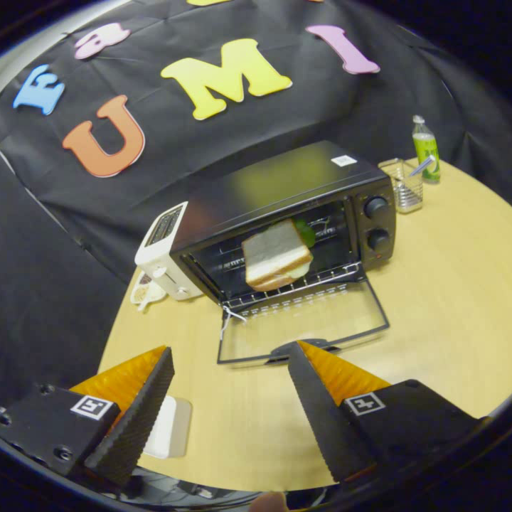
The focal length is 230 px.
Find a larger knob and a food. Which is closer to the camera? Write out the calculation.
Larger knob: pixel (376, 203), depth: about 25.2 cm
Food: pixel (275, 251), depth: about 35.7 cm
Comparison: 25.2 < 35.7
Answer: larger knob
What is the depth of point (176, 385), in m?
0.337
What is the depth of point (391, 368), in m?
0.211
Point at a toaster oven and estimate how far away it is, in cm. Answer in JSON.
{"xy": [313, 185], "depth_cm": 29.2}
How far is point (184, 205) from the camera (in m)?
0.543
